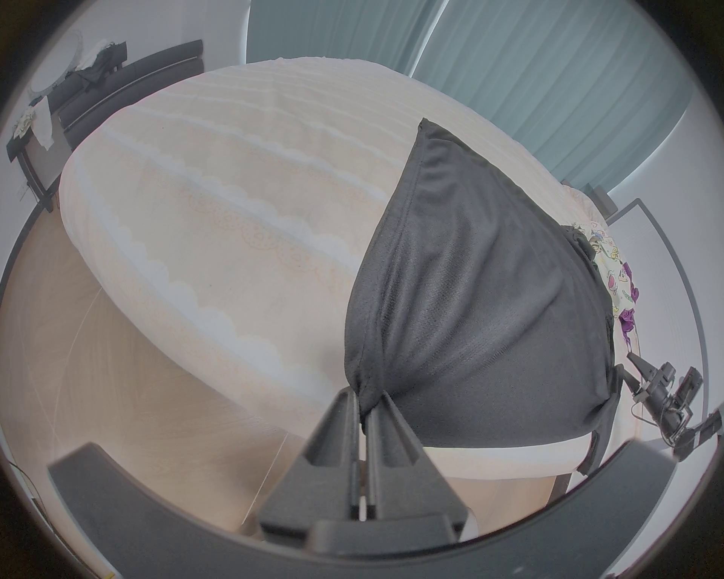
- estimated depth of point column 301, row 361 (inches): 3.8
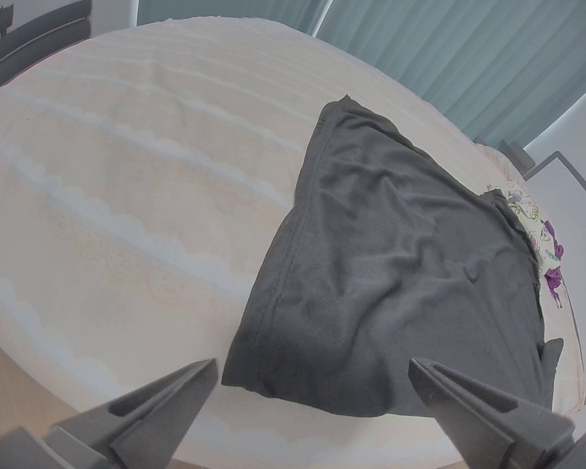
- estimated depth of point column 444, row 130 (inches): 26.7
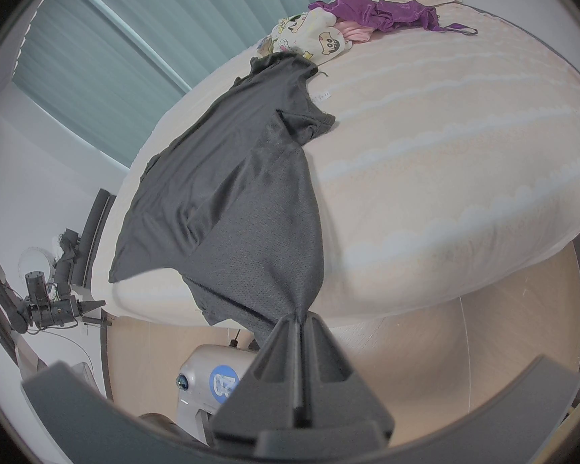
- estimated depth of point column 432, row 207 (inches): 3.9
